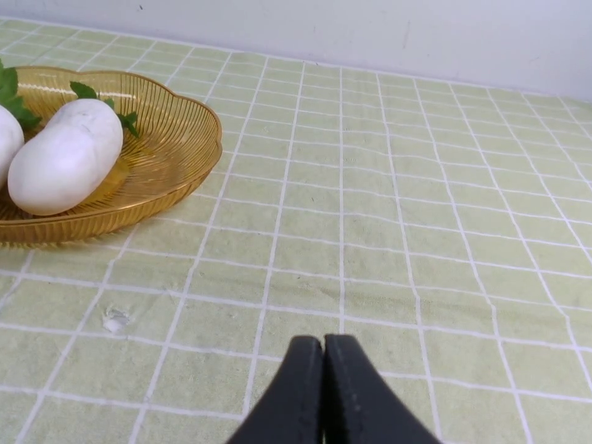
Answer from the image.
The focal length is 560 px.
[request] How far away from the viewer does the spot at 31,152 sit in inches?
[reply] Approx. 14.8 inches
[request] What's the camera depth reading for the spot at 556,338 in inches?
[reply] Approx. 14.0 inches
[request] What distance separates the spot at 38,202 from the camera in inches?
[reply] Approx. 14.4 inches
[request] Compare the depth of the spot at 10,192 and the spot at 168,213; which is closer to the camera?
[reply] The spot at 10,192
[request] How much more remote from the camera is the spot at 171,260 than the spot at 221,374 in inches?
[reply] Approx. 2.9 inches
